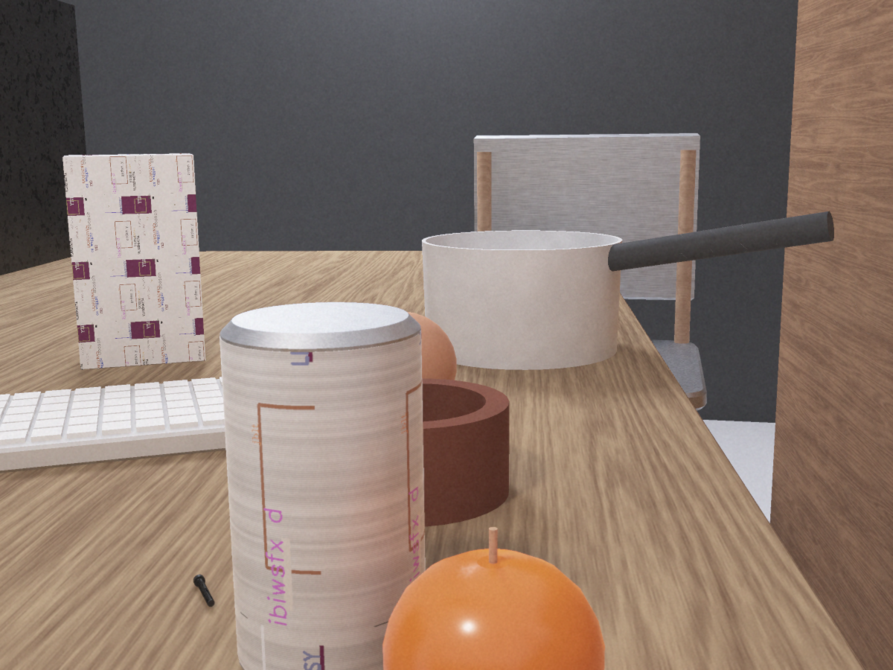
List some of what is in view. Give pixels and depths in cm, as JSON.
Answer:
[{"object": "can", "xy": [322, 479], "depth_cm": 30.5}, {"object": "pot", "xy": [565, 286], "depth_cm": 77.4}]

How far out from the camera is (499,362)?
786 millimetres

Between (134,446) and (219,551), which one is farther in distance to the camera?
(134,446)

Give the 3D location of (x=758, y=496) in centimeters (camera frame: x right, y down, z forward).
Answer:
(74.6, 38.5, 236.7)

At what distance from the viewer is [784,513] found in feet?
5.262

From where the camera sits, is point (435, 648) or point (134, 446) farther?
point (134, 446)

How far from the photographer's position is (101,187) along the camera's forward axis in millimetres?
779

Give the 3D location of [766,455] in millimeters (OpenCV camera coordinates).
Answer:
(864, 324, 2670)

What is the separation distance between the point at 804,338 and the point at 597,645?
52.00 inches

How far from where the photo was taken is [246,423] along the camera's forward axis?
309mm

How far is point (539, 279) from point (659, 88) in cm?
225.7

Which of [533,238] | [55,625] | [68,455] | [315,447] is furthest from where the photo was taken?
[533,238]

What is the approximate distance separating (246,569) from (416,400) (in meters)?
0.077

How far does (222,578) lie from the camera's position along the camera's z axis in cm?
41.4

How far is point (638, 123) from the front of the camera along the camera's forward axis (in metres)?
2.886

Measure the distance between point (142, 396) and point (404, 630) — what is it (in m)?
0.421

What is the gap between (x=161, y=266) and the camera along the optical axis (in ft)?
2.637

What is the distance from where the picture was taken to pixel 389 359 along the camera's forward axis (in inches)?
12.11
